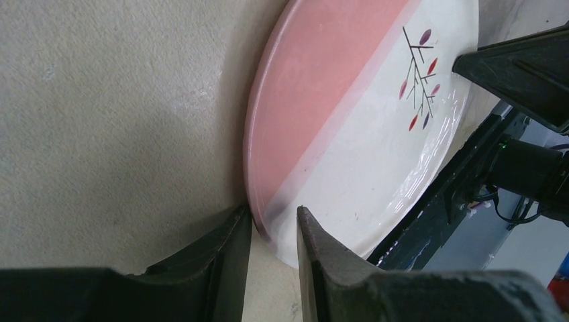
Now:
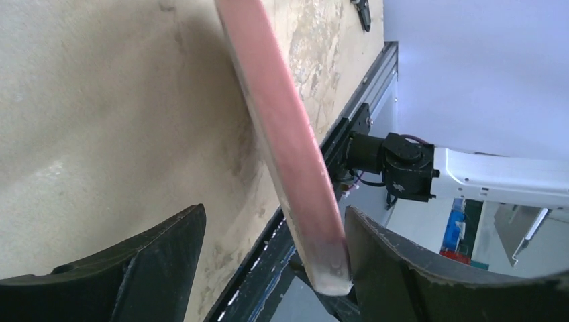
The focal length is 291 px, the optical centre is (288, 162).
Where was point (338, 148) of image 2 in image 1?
[481, 157]
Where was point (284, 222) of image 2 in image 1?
[394, 247]
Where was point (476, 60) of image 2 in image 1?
out of view
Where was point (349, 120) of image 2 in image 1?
[501, 118]
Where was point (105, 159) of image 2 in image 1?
[181, 174]
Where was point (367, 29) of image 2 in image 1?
out of view
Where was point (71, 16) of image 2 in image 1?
out of view
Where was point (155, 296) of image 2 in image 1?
on the gripper
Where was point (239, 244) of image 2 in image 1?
hidden
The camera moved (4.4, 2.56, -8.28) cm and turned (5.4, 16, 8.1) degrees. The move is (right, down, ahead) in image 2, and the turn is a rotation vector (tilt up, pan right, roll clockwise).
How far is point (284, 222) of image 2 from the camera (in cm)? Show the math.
In image 1: (394, 247)
Lens distortion: small
With the camera's turn undone = (394, 247) rotated by (-5.4, -16, -8.1) degrees = (323, 261)
Parallax in x = 323 - 284 = 39 px
Pixels from centre = 323 - 288 = 35 px
Depth = (focal length * move right - pixels from centre * move ahead) / parallax = (291 * 4.4 - 35 * (-8.28)) / 39 = (1280.4 - (-289.8)) / 39 = 1570.2 / 39 = 40.3 cm
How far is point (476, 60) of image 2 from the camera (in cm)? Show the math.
In image 1: out of view, so can't triangulate
Estimated depth ~ 57.8 cm
